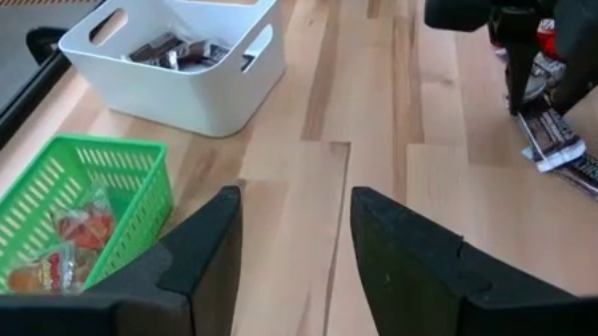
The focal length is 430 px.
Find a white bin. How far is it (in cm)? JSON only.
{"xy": [205, 100], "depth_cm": 35.3}
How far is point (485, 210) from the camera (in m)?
0.29
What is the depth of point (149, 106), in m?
0.40
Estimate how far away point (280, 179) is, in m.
0.34
